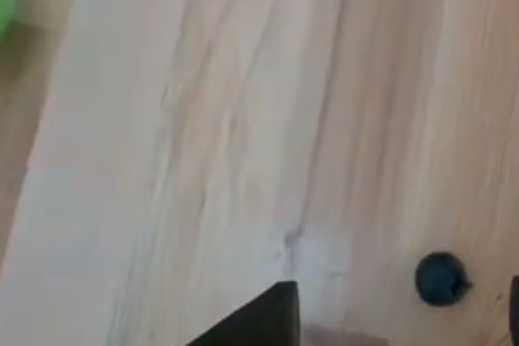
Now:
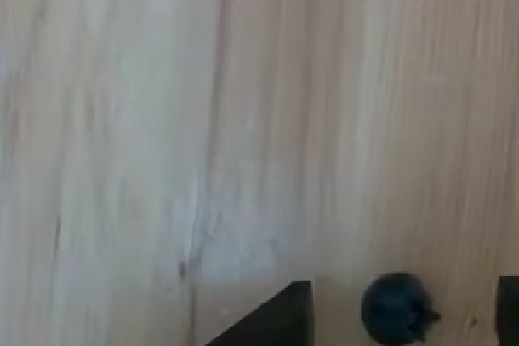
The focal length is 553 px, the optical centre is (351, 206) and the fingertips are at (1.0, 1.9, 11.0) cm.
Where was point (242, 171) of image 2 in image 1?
[336, 173]
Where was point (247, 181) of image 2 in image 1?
[339, 181]
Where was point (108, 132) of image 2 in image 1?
[243, 139]
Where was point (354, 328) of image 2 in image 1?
[408, 289]
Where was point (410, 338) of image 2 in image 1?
[450, 300]
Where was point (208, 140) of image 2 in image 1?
[313, 150]
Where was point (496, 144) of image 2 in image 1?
out of view
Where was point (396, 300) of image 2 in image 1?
[441, 271]
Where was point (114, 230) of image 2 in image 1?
[241, 209]
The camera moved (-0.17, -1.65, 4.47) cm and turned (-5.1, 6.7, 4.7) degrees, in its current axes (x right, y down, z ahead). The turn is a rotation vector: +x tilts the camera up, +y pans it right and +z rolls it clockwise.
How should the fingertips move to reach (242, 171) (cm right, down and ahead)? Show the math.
In image 1: (336, 173)
Lens distortion: small
With the camera's turn undone = (336, 173) rotated by (5.1, -6.7, -4.7) degrees = (266, 127)
Shift in y = 127 - 171 = -44 px
Pixels from centre = 127 - 206 = -79 px
Depth = (focal length * move down - pixels from centre * move ahead) / shift = (553 * (-1.65) - (-79) * 4.47) / (-44) = (-912.45 - (-353.13)) / (-44) = -559.32 / (-44) = 12.7 cm
Right of the camera = (x - centre x) * depth / focal length = (242 - 351) * 12.7 / 553 = -2.5 cm
Down from the camera = (y - centre y) * depth / focal length = (171 - 206) * 12.7 / 553 = -0.8 cm
Offset = (right, down, depth) - fingertips = (-2.5, -0.8, 12.7) - (1.0, 1.9, 11.0) = (-3.5, -2.7, 1.7) cm
If I closed now, would that point be between the fingertips? no
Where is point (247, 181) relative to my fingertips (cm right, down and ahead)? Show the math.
In image 1: (339, 181)
Lens distortion: small
With the camera's turn undone = (339, 181) rotated by (5.1, -6.7, -4.7) degrees = (269, 135)
Shift in y = 135 - 181 = -46 px
Pixels from centre = 135 - 206 = -71 px
Depth = (focal length * move down - pixels from centre * move ahead) / shift = (553 * (-1.65) - (-71) * 4.47) / (-46) = (-912.45 - (-317.37)) / (-46) = -595.08 / (-46) = 12.9 cm
Right of the camera = (x - centre x) * depth / focal length = (247 - 351) * 12.9 / 553 = -2.4 cm
Down from the camera = (y - centre y) * depth / focal length = (181 - 206) * 12.9 / 553 = -0.6 cm
Offset = (right, down, depth) - fingertips = (-2.4, -0.6, 12.9) - (1.0, 1.9, 11.0) = (-3.4, -2.5, 1.9) cm
If I closed now, would that point be between the fingertips? no
